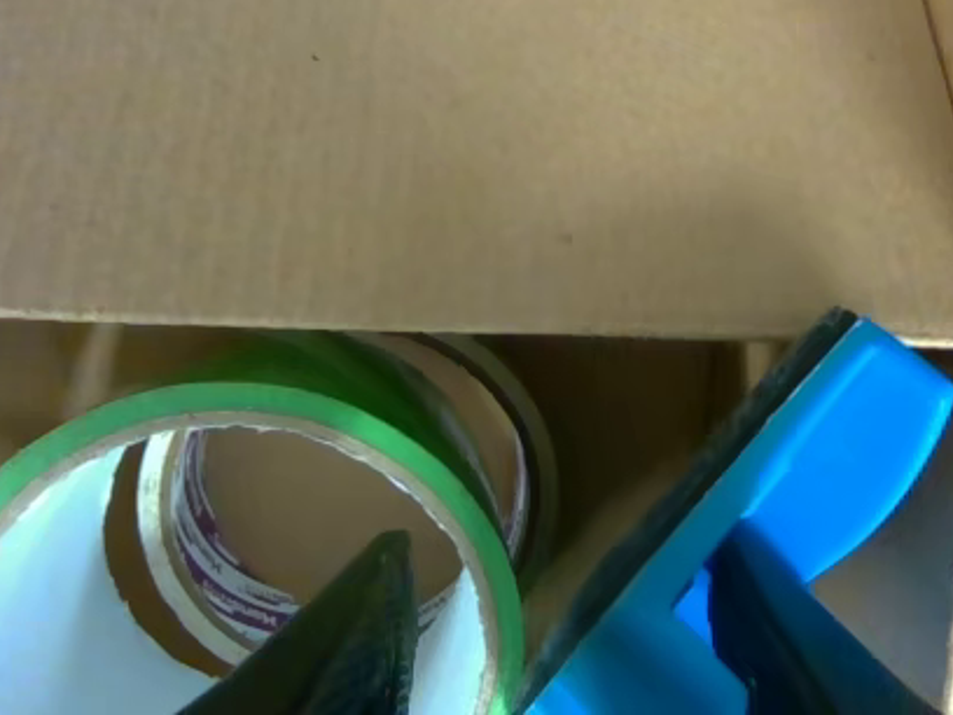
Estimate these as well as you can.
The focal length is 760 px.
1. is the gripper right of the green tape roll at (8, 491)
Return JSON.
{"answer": true}
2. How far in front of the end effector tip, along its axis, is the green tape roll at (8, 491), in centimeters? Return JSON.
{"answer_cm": 1.4}
